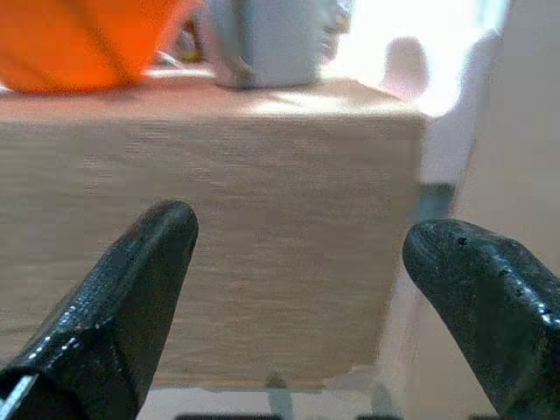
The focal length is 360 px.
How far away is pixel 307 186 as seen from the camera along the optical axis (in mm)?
160

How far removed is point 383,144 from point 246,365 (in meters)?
0.157

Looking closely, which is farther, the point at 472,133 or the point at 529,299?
the point at 472,133

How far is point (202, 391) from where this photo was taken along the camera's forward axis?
234mm

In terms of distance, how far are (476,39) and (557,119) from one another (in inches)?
1.87

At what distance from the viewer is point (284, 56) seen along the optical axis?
0.211 m

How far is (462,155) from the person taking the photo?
154 millimetres

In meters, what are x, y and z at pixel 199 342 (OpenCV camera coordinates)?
(-0.047, 0.080, 0.209)

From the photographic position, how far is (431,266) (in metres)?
0.090

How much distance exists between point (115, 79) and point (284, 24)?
0.111m

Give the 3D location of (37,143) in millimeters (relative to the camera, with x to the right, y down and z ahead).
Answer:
(-103, -27, 150)

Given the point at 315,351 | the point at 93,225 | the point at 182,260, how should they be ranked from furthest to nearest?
1. the point at 315,351
2. the point at 93,225
3. the point at 182,260

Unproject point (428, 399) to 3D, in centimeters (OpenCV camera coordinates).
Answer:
(10.0, 13.0, 23.7)

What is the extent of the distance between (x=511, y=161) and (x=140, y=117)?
0.161m

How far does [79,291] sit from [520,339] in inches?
3.09

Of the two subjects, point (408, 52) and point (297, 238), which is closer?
point (297, 238)

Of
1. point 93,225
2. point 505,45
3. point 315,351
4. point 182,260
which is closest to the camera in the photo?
point 182,260

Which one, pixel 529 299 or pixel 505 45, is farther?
pixel 505 45

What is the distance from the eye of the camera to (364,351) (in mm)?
214

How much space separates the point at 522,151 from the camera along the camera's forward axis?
0.503 ft

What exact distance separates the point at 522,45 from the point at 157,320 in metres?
0.157

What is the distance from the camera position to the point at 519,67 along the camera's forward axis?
13.7 cm

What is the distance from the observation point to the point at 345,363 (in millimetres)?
219
